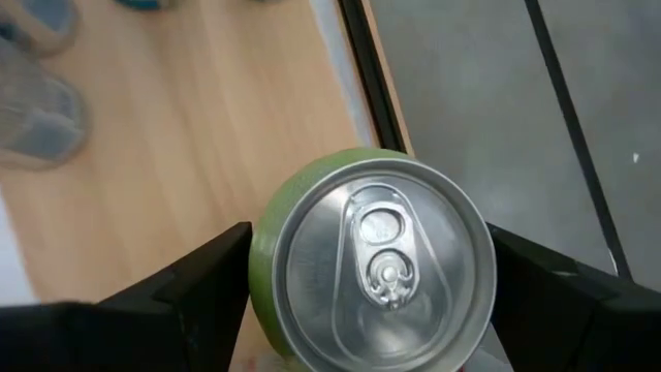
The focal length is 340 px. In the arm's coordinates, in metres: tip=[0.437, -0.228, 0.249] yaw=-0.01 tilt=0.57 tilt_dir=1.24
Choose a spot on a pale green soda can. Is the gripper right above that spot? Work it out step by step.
Pale green soda can: at (377, 258)
Going straight down, the gripper lands at: (362, 243)
Offset right in the picture ~ -0.006 m, after correcting for the viewing angle (in raw pixels, the point is right of the landing spot)
Offset up in the picture ~ -0.004 m
Picture right, in the arm's axes = (cos(yaw), sin(yaw)) = (cos(-0.01), sin(-0.01)) = (1.000, -0.010)
Picture up, in the arm's axes = (-sin(yaw), cos(yaw)) = (0.010, 1.000)
Move = offset right * picture right + offset up * picture up = -0.006 * (1.000, -0.010) + (-0.004) * (0.010, 1.000) = (-0.006, -0.004) m
Goal = tip + move = (0.437, -0.228) + (-0.006, -0.004) = (0.431, -0.232) m
Distance to move = sqrt((-0.006)**2 + (-0.004)**2) = 0.007 m
Lined up (within 0.02 m)? 0.007 < 0.02, so yes
